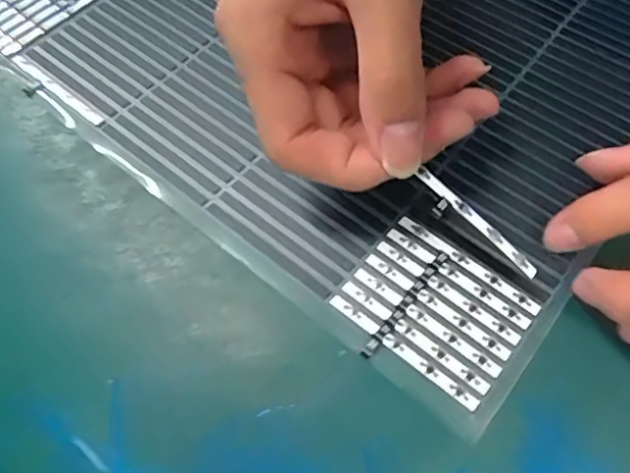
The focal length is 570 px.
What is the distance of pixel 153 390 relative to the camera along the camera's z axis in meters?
0.20

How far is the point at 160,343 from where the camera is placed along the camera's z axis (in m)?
0.21

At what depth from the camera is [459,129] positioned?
19.2cm

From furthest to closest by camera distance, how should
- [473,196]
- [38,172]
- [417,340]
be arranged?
1. [38,172]
2. [473,196]
3. [417,340]

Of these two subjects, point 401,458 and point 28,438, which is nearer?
point 401,458

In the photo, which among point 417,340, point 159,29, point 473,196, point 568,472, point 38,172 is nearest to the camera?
point 568,472

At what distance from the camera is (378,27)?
6.73 inches

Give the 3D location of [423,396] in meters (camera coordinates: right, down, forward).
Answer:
(0.036, 0.052, 0.186)

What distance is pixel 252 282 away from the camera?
215 millimetres

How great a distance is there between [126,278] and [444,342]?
0.384 feet

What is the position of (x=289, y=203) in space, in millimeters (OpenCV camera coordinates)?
(-9, -13, 228)

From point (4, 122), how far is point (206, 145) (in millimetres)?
89

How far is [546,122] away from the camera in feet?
0.74

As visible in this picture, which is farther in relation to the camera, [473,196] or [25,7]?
[25,7]

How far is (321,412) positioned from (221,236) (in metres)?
0.07

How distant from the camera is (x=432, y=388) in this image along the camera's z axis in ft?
0.61

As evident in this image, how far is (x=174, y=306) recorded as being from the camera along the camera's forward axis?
0.705ft

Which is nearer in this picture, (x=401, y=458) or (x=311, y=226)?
(x=401, y=458)

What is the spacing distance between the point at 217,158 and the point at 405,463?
13.7 centimetres

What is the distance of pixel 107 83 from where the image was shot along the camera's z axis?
0.27m

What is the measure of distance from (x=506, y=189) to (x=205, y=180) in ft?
0.39

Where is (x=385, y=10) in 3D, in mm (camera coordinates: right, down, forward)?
(22, -70, 169)

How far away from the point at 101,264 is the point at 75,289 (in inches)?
0.46
